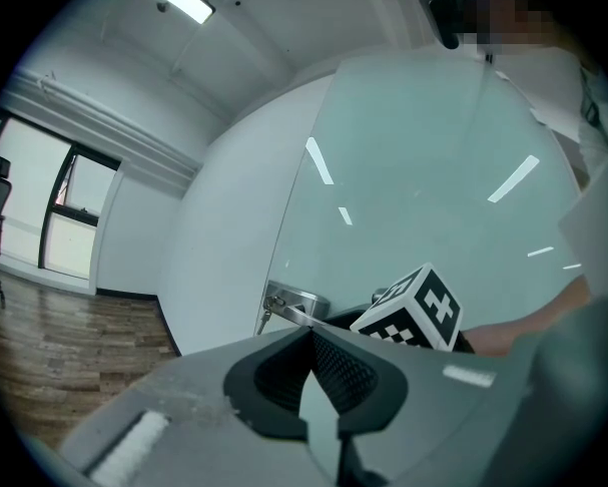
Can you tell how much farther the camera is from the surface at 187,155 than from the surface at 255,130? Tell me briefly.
46.3 centimeters.
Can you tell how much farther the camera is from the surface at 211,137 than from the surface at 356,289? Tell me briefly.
157.1 centimeters.
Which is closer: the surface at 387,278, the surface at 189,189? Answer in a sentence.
Pretty sure it's the surface at 387,278.
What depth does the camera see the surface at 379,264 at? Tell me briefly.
About 28.4 centimeters from the camera.
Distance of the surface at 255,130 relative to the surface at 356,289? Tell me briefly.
124.9 centimeters
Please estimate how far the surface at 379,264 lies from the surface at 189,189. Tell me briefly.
Roughly 219.1 centimeters in a straight line.
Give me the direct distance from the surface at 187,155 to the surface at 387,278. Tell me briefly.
Straight line: 225.9 centimeters.
